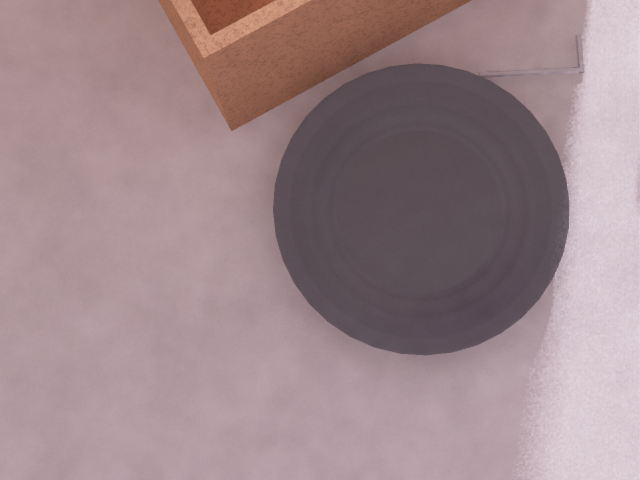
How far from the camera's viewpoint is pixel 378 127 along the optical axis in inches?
31.78

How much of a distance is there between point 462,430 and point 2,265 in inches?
13.24

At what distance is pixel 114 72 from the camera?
0.824m

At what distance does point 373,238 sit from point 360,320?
6.0 cm

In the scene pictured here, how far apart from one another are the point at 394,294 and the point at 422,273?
0.080ft

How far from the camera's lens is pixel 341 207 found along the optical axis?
80.3cm

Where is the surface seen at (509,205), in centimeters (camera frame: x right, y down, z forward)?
(13.1, -2.4, 79.9)

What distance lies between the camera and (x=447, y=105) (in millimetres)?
804

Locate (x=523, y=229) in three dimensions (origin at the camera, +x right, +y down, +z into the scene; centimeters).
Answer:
(13.9, -0.7, 79.2)

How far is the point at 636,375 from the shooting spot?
78.6 centimetres

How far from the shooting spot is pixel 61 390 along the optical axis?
791mm

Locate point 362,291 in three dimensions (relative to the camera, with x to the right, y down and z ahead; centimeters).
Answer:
(2.9, 3.5, 78.9)

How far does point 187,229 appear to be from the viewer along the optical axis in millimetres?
806

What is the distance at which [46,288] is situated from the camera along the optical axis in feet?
2.630

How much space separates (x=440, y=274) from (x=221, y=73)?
0.705 ft

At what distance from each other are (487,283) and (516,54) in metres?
0.166

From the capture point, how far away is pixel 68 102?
82.1 cm

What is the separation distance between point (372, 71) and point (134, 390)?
0.895 feet
